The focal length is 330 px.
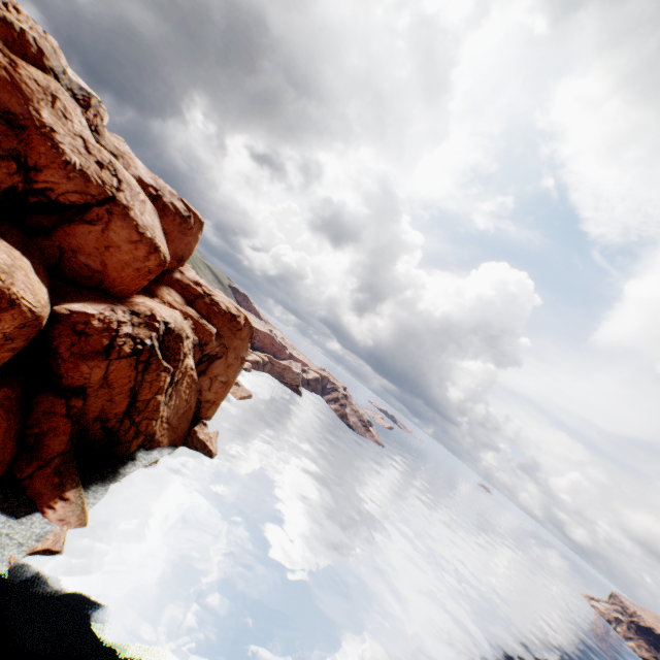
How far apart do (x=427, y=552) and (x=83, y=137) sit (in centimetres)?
9398

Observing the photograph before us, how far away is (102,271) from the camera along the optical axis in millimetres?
35375

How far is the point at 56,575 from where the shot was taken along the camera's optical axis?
2348 cm

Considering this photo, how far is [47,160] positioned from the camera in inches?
1155

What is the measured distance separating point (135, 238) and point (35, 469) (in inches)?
929

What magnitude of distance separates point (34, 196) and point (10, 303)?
484 inches

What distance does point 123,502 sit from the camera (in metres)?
32.6

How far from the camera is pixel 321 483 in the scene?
6938cm

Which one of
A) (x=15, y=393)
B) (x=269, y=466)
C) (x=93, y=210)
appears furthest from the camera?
(x=269, y=466)

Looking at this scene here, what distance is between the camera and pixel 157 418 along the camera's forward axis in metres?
39.1

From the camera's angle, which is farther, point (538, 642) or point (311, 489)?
point (538, 642)

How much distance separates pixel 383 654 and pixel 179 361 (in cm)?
4138

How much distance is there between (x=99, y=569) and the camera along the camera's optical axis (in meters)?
25.7

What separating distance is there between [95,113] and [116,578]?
4579 cm

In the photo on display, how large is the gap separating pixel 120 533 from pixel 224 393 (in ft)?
103

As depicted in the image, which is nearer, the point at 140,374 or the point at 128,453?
the point at 140,374

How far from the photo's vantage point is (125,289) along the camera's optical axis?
125 ft

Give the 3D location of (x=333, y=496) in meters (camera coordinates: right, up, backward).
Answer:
(0.74, -34.10, -67.56)

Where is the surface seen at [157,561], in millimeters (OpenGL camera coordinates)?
(-15441, -20696, -29500)

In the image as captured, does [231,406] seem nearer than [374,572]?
No

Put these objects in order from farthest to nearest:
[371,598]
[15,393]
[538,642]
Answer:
1. [538,642]
2. [371,598]
3. [15,393]

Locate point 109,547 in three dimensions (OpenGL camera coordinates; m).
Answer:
(-18.58, -18.32, -27.84)

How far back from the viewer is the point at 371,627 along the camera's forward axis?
4056 centimetres
